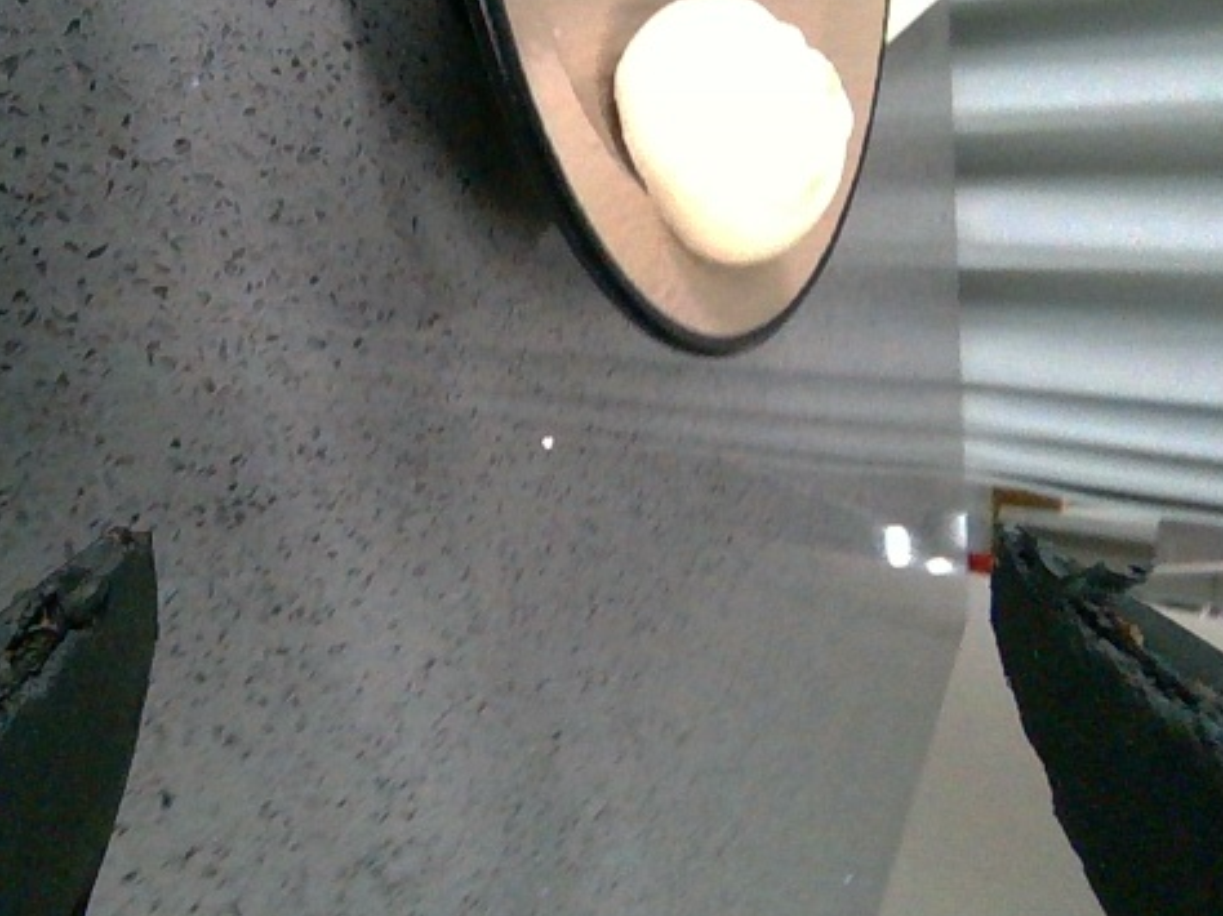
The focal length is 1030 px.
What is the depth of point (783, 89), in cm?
20.0
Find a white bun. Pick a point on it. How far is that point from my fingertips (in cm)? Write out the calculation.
Where the fingertips would meet: pixel (551, 563), depth ≈ 10.0 cm
White bun: pixel (734, 127), depth ≈ 19.8 cm
Forward = object depth - fingertip depth = 19.8 - 10.0 = 9.8 cm
Right of the fingertips ≈ 4.3 cm
Down from the fingertips ≈ -6.2 cm
Distance = √(forward² + right² + down²) = √(9.8² + 4.3² + (-6.2)²) = 12.4 cm
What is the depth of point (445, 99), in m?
0.213
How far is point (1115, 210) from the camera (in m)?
0.628
